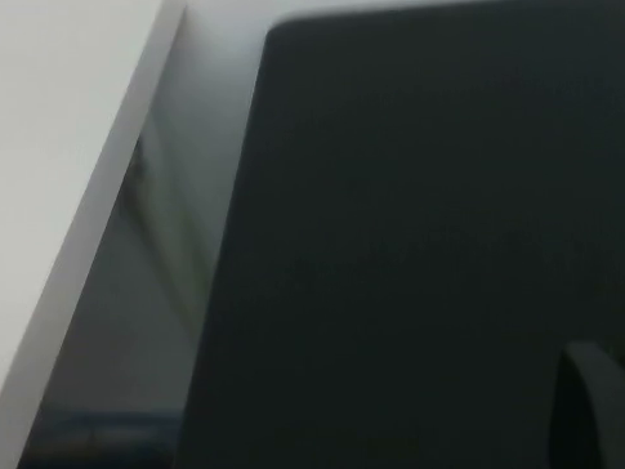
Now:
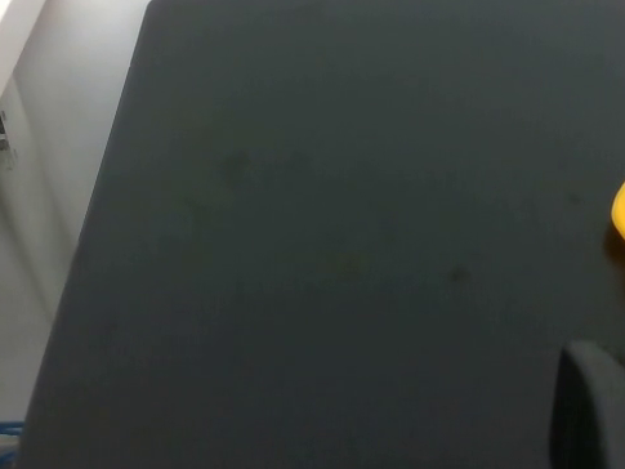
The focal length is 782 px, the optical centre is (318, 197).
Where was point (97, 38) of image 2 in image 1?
[221, 63]
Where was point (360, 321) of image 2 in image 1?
[486, 338]
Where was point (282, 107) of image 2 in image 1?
[400, 126]
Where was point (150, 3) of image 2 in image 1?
[269, 29]
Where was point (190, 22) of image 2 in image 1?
[307, 46]
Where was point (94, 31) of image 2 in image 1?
[218, 58]
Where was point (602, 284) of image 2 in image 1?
out of view
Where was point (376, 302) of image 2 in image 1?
[501, 318]
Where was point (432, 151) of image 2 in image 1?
[551, 164]
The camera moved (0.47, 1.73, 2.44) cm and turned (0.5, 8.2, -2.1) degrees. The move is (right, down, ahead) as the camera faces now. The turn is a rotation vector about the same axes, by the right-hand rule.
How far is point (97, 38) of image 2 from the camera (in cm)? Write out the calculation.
Match in image 1: (221, 63)
Lens distortion: small
Without the rotation = (221, 63) rotated by (-0.5, -8.2, 2.1) degrees = (110, 61)
Disparity in y = 61 - 38 = 23 px
Pixels from centre = 61 - 197 = -136 px
Depth = (focal length * move down - pixels from centre * move ahead) / disparity = (782 * 1.73 - (-136) * 2.44) / 23 = (1352.86 - (-331.84)) / 23 = 1684.7 / 23 = 73.2 cm
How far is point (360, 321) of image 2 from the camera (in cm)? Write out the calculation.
Match in image 1: (486, 338)
Lens distortion: small
Without the rotation = (486, 338) rotated by (-0.5, -8.2, 2.1) degrees = (367, 346)
Disparity in y = 346 - 321 = 25 px
Pixels from centre = 346 - 197 = 149 px
Depth = (focal length * move down - pixels from centre * move ahead) / disparity = (782 * 1.73 - 149 * 2.44) / 25 = (1352.86 - 363.56) / 25 = 989.3 / 25 = 39.6 cm
